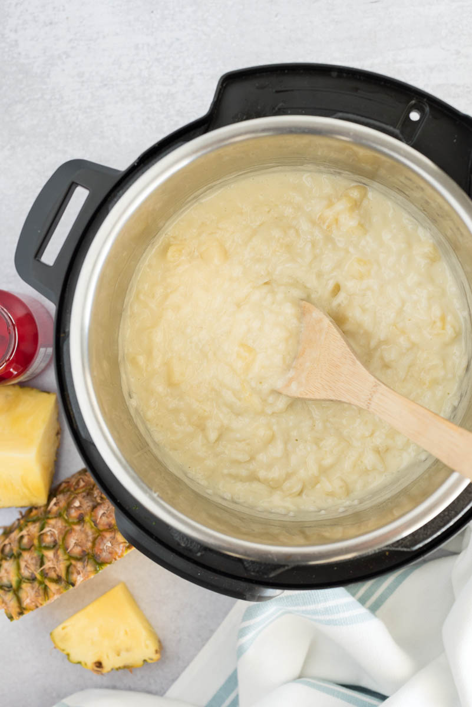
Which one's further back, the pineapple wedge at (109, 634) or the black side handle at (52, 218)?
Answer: Of the pineapple wedge at (109, 634) and the black side handle at (52, 218), the one farther from the camera is the pineapple wedge.
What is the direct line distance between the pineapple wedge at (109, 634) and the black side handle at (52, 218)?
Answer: The vector from the pineapple wedge at (109, 634) to the black side handle at (52, 218) has a length of 29.2 centimetres.
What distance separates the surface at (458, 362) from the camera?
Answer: The depth of the surface at (458, 362) is 54.4 centimetres.
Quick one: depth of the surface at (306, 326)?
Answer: Along the camera's viewing axis, the surface at (306, 326) is 53.0 centimetres out.
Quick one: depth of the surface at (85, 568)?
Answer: Seen from the camera, the surface at (85, 568) lies at a depth of 62.2 centimetres.
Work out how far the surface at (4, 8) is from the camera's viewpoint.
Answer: The surface at (4, 8) lies at roughly 65.1 centimetres from the camera.
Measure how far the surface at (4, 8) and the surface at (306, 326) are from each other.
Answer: Measured point to point, the surface at (4, 8) and the surface at (306, 326) are 32.4 centimetres apart.
